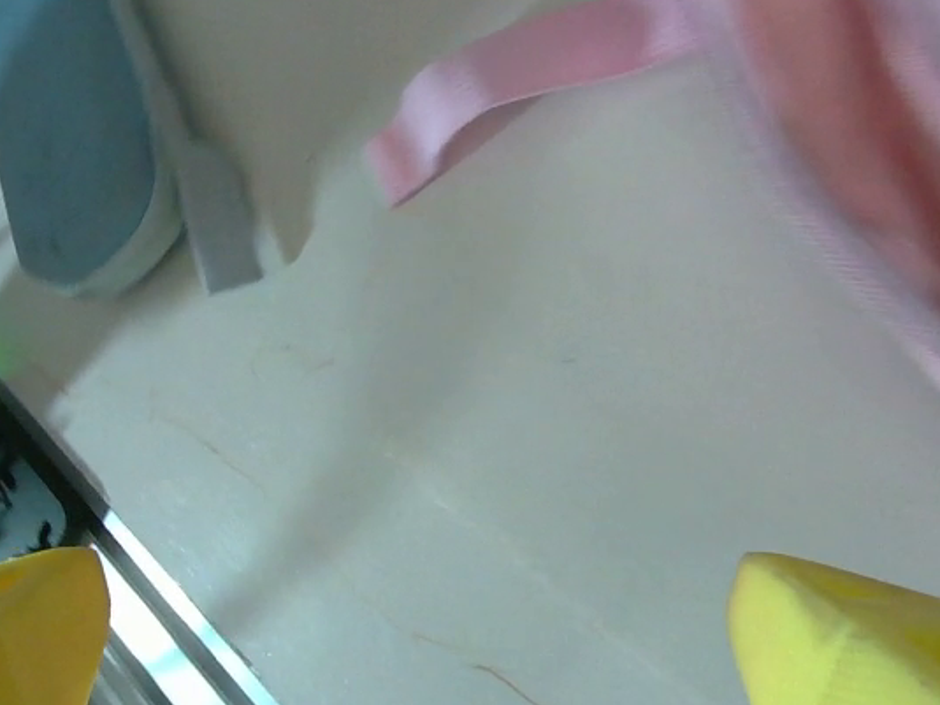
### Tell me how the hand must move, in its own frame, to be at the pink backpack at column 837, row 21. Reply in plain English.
Roughly 8.0 cm to the right, 6.8 cm up and 7.6 cm forward.

